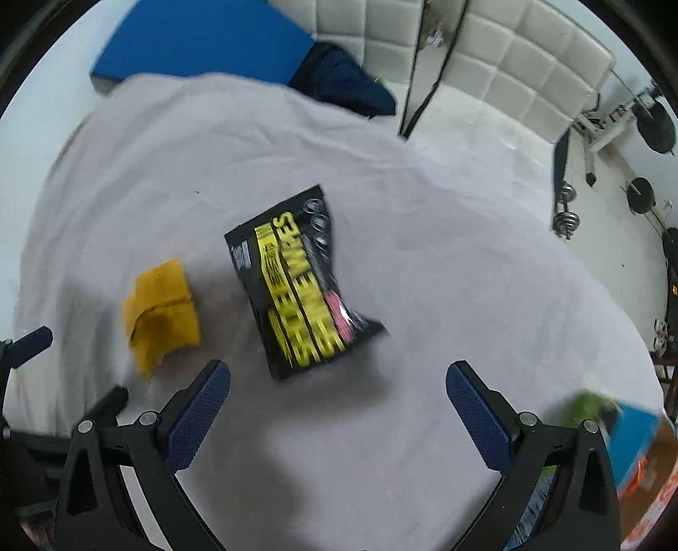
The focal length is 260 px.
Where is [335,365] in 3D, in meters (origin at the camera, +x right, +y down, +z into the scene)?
(-0.002, 0.064, 0.205)

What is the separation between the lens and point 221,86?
23.3 cm

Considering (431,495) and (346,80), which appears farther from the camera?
(346,80)

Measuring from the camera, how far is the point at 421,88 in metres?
0.570

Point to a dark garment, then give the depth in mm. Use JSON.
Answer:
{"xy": [343, 80], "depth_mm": 496}

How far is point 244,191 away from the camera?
0.223 metres

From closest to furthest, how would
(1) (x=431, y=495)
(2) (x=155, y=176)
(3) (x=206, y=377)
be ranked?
(3) (x=206, y=377) < (1) (x=431, y=495) < (2) (x=155, y=176)

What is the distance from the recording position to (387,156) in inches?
8.58

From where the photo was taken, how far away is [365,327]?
0.191 m

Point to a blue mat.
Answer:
(203, 38)

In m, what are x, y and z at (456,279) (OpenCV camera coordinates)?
(0.100, -0.006, 0.205)

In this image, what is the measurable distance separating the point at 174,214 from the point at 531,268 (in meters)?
0.359

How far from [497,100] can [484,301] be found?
2.399 ft

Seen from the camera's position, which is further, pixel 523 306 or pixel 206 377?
pixel 523 306

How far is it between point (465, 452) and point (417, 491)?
6.0 cm

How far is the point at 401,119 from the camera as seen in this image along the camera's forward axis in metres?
0.565

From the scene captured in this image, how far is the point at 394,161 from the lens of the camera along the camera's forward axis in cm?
21.7

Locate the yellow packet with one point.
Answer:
[163, 313]

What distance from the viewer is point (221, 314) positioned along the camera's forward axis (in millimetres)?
213

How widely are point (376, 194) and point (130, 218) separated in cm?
27.6
